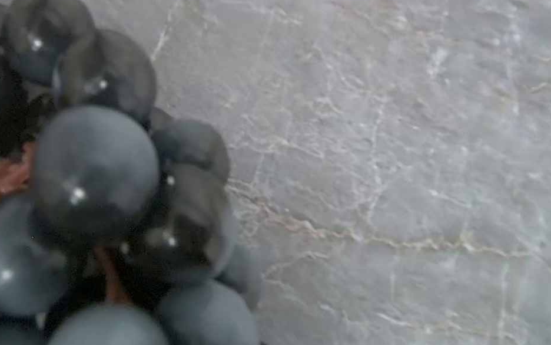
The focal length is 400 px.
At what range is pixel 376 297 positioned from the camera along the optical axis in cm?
13.3

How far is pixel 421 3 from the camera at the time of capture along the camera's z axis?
5.77 inches

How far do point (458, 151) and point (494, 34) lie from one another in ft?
0.14

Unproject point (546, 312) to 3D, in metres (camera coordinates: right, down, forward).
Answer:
(0.079, 0.039, 0.156)

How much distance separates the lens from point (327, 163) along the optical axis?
129 mm

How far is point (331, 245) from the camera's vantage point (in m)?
0.13

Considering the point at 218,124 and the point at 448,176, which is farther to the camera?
the point at 448,176

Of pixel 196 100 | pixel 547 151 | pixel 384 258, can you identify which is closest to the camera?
pixel 196 100

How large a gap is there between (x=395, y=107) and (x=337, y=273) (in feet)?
0.17

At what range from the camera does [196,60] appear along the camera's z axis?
0.374 ft

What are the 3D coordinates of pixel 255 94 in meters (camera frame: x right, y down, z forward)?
(-0.007, -0.022, 0.121)

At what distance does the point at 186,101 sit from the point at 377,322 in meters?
0.08

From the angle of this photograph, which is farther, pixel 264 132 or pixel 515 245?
pixel 515 245

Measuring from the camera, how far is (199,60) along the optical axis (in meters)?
0.12

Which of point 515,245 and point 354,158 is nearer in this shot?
point 354,158

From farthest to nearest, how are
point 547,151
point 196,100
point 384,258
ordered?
1. point 547,151
2. point 384,258
3. point 196,100

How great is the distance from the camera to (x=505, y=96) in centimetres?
15.6

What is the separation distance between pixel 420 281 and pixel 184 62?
3.68 inches

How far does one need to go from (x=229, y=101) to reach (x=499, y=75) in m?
0.09

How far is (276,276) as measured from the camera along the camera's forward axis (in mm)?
121

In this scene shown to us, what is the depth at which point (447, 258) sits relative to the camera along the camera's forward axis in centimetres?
14.3

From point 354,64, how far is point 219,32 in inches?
1.76

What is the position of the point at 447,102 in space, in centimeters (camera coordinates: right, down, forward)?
(5.2, -2.2, 14.8)
